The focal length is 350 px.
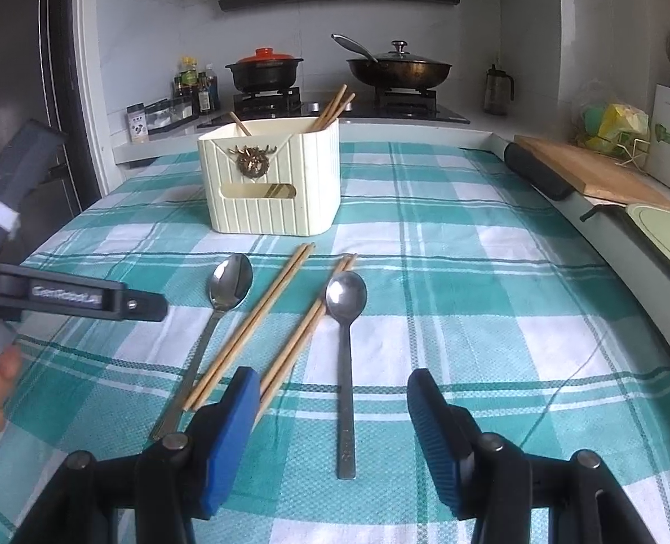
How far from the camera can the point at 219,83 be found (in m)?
1.220

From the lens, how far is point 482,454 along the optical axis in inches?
2.81

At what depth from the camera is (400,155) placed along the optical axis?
0.716 meters

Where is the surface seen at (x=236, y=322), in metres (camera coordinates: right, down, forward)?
(-0.085, 0.044, 0.289)

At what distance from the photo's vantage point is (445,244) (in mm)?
390

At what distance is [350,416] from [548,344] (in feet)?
0.588

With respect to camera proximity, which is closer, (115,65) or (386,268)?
(386,268)

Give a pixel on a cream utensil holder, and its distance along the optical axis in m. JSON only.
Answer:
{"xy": [272, 182], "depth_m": 0.383}

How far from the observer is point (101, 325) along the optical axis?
0.935 ft

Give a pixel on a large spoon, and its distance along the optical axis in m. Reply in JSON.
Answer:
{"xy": [218, 308], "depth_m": 0.302}

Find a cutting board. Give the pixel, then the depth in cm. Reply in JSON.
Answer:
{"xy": [595, 168], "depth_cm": 44.8}

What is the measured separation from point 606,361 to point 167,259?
473 mm

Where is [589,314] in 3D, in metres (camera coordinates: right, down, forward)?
(0.252, 0.040, 0.274)

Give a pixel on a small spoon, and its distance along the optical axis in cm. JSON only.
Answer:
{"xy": [346, 342], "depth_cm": 26.8}

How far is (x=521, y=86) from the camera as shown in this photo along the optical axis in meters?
0.931

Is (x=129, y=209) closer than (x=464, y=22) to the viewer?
Yes

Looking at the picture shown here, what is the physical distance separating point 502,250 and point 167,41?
1.336 m

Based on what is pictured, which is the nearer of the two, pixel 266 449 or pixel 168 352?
pixel 266 449

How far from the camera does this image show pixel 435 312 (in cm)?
29.3

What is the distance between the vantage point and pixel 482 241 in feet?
1.296

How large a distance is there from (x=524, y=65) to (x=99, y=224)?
1265 mm
